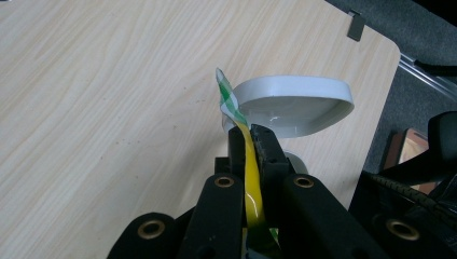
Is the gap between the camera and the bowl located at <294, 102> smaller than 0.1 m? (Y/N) N
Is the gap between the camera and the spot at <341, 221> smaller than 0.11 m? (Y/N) Y
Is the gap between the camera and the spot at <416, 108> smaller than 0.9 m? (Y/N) N
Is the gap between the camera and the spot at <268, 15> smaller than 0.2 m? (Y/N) N
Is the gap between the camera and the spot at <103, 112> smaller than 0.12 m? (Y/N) N
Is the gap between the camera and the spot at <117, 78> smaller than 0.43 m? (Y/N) Y
